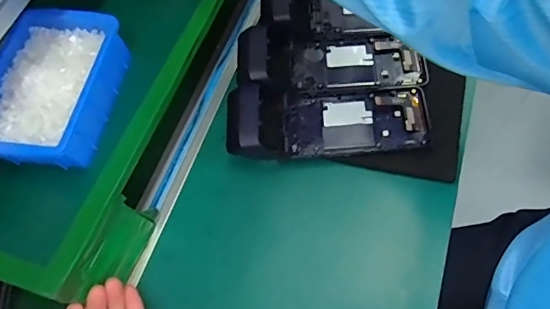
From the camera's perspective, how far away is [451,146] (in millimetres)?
487

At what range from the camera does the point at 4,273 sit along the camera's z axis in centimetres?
40.4

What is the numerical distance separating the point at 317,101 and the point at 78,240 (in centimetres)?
28.0

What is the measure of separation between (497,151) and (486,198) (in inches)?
6.49

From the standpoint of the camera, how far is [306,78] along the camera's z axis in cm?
54.0

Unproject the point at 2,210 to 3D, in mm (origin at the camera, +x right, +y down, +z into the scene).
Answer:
(-240, 47, 441)

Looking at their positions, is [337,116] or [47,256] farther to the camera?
[337,116]

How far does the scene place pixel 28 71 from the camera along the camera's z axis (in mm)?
430

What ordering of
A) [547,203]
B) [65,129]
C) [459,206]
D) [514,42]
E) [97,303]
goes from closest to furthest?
[514,42]
[65,129]
[97,303]
[547,203]
[459,206]

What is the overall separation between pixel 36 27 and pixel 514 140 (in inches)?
45.38

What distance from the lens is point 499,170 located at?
1.255 metres

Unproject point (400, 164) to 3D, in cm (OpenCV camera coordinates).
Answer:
(14.1, 0.9, 49.2)

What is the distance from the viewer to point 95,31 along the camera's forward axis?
0.448 meters

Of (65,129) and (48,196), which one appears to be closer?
(65,129)

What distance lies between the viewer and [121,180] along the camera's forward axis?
46.0cm

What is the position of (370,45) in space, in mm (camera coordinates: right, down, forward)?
(122, -138, 547)

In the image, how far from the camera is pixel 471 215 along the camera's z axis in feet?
4.420

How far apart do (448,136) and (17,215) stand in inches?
16.99

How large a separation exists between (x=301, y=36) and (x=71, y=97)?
27.2cm

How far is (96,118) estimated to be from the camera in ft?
1.417

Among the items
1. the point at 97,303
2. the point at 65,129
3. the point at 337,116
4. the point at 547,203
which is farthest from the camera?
the point at 547,203

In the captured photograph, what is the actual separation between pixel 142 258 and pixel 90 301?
0.076 metres

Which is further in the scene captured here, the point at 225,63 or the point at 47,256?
the point at 225,63
